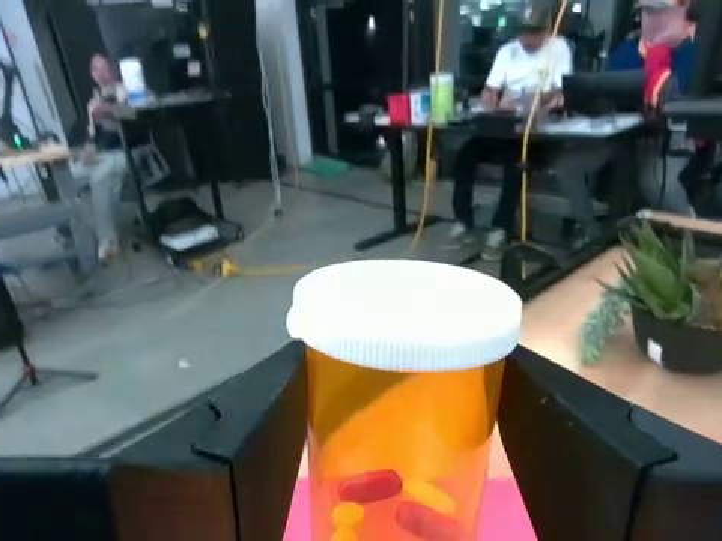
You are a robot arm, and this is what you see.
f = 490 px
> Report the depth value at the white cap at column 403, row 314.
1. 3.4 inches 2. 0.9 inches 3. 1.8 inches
1
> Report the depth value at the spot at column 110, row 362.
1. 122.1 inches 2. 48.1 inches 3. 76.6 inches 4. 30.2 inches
3
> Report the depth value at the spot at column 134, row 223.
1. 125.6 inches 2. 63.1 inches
1
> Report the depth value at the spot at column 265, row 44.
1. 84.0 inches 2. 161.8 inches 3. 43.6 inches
2
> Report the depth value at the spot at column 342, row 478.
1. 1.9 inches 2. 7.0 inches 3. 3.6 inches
3
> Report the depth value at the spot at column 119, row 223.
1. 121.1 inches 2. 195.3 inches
1
